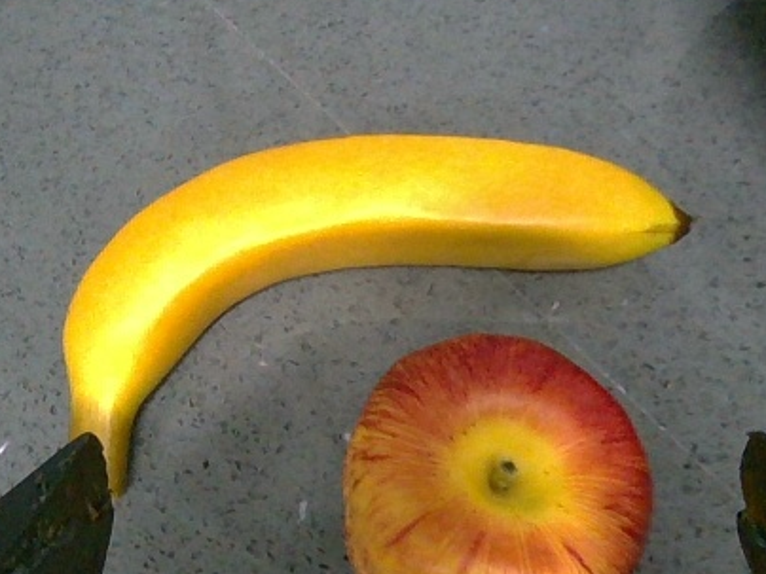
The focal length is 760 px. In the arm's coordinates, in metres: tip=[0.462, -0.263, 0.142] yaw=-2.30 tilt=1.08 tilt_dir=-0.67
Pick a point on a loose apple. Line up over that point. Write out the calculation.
Loose apple: at (499, 497)
Going straight down, the gripper lands at: (411, 535)
Gap right in the image ≈ 0.017 m
Gap up in the image ≈ 0.009 m
Image right, in the arm's axes = (cos(yaw), sin(yaw)) = (cos(-2.30), sin(-2.30)) = (-0.666, -0.746)
Image up, in the arm's axes = (-sin(yaw), cos(yaw)) = (0.746, -0.666)
Move = gap right · image right + gap up · image up = 0.017 · (-0.666, -0.746) + 0.009 · (0.746, -0.666) = (-0.005, -0.019) m
Target = tip + move = (0.462, -0.263) + (-0.005, -0.019) = (0.457, -0.282) m
Length of the move = √((-0.005)² + (-0.019)²) = 0.01965 m
Lined up already (within 0.02 m)? 0.01965 < 0.02, so yes
